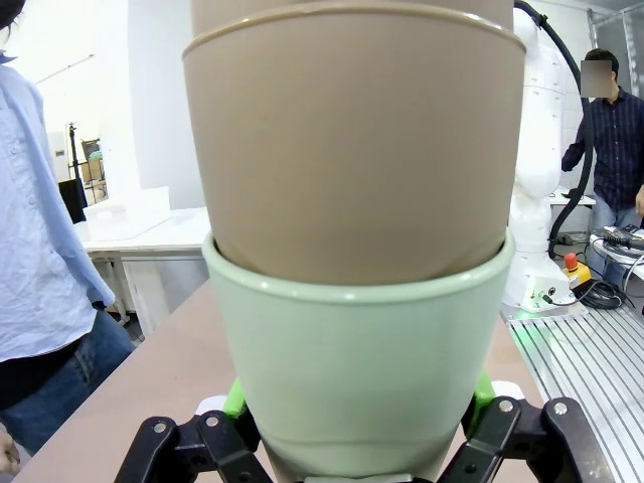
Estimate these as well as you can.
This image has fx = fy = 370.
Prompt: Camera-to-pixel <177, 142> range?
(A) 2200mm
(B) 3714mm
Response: A

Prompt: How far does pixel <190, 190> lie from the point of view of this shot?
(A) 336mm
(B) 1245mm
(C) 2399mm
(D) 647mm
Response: C

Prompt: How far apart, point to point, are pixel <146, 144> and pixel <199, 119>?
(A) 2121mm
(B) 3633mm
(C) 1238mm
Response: A

